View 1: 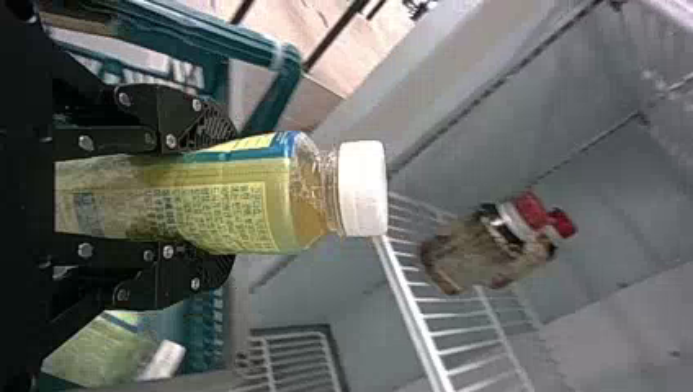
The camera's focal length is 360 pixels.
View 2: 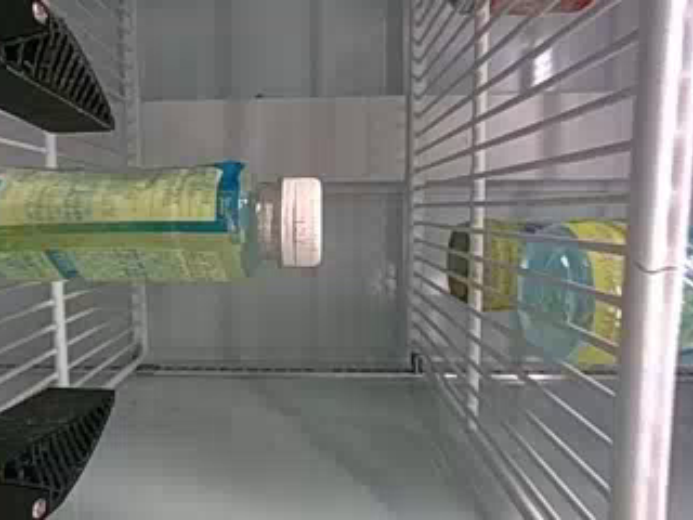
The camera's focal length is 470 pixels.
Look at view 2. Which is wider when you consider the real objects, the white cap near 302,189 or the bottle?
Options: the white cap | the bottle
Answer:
the bottle
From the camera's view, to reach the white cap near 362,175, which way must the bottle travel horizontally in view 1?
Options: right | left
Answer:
right
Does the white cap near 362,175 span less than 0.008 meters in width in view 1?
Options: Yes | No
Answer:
No
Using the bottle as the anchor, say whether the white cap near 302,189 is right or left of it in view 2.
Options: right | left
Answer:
right
